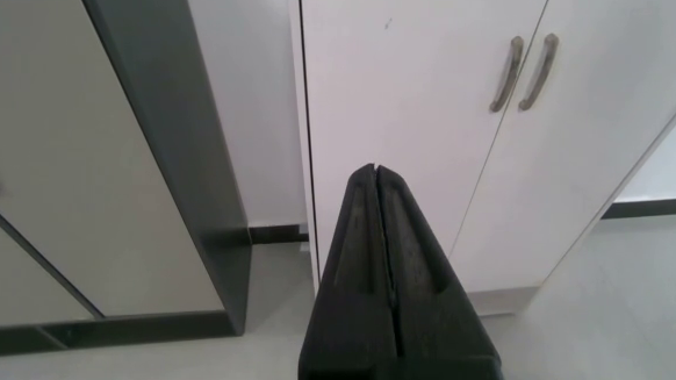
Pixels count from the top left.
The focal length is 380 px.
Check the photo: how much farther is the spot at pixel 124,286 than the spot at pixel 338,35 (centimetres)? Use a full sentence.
From the camera, the spot at pixel 124,286 is more distant than the spot at pixel 338,35 by 28.2 cm.
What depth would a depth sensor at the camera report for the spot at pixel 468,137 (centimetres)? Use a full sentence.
From the viewpoint of this photo, the spot at pixel 468,137 is 46.9 cm away.
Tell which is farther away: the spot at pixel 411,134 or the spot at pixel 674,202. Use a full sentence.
Of the spot at pixel 411,134 and the spot at pixel 674,202, the one sitting further away is the spot at pixel 674,202.
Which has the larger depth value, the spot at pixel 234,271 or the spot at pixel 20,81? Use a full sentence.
Out of the spot at pixel 234,271 and the spot at pixel 20,81, the one further from the camera is the spot at pixel 234,271.
